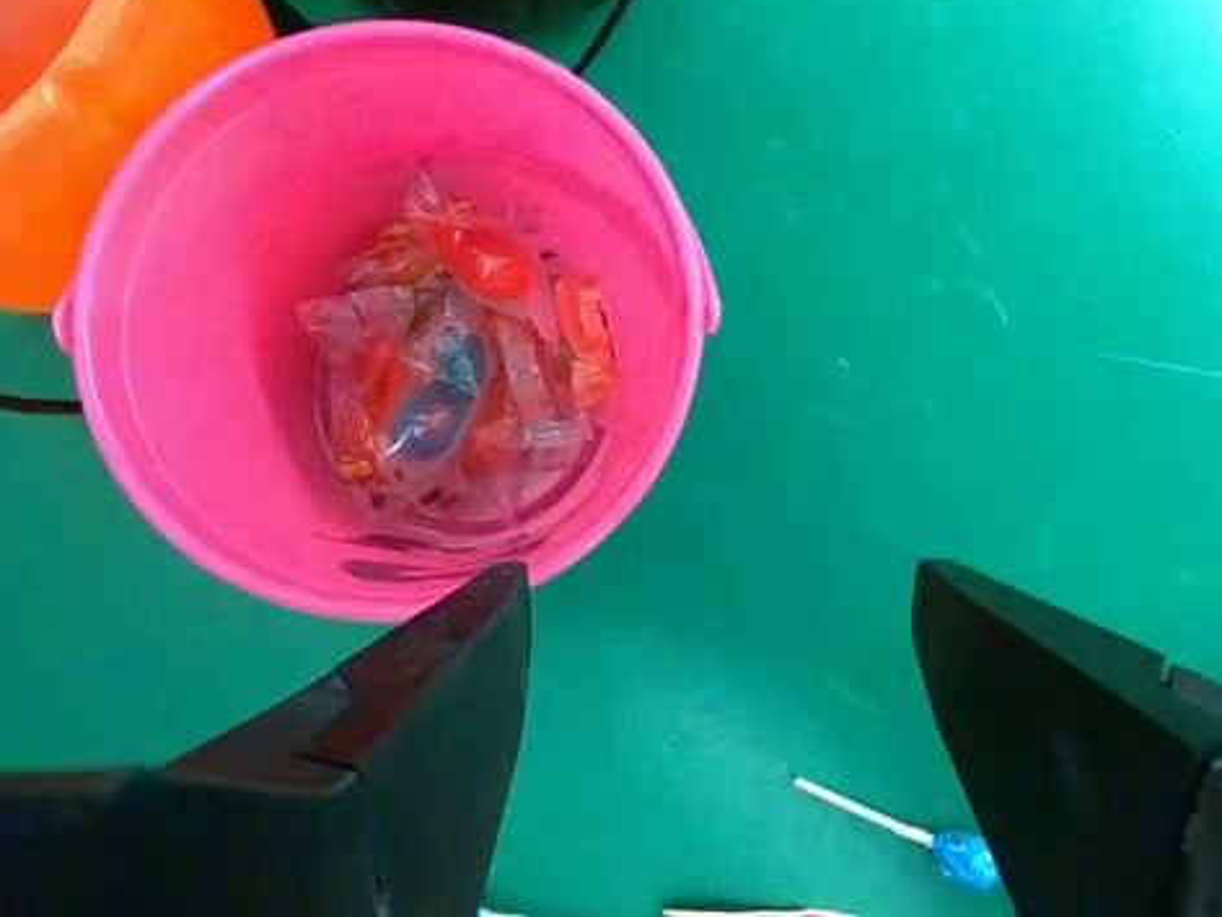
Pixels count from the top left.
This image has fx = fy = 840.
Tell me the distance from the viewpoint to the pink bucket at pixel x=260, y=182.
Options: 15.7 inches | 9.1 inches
9.1 inches
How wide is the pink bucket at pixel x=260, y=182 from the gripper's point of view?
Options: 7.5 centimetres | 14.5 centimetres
14.5 centimetres
